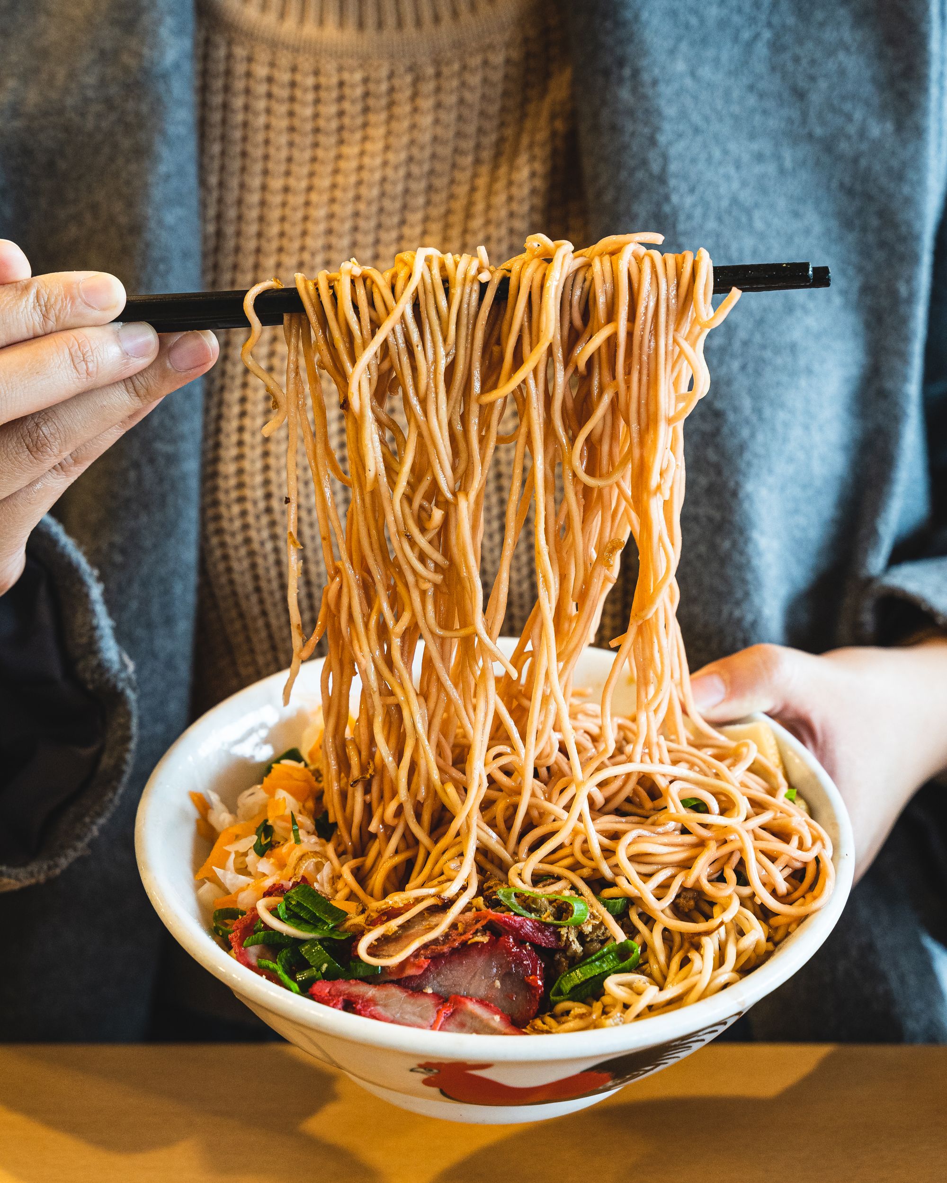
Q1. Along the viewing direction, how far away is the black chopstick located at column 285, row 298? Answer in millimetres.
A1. 325 mm.

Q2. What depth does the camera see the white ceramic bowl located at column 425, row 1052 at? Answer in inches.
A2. 11.0 in.

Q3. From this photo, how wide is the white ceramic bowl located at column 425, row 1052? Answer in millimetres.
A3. 155 mm.

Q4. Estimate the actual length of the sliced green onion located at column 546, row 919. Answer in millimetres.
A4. 25 mm.

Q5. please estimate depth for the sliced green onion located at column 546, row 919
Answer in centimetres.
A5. 32.6 cm.

